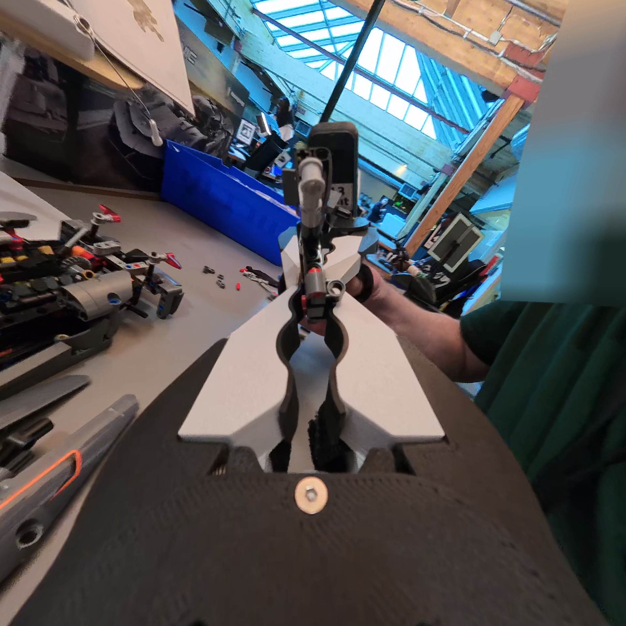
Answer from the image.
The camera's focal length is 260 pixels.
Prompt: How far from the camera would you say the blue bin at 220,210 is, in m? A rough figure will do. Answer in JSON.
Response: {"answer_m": 0.50}

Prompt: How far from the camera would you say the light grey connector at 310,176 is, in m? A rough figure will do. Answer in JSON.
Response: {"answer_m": 0.09}

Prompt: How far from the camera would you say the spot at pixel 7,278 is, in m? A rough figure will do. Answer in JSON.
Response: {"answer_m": 0.16}

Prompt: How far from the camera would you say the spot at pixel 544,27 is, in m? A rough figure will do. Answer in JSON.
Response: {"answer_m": 2.85}

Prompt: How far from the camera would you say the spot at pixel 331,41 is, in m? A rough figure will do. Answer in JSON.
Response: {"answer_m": 4.83}

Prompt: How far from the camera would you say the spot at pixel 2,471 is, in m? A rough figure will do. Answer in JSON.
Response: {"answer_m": 0.11}

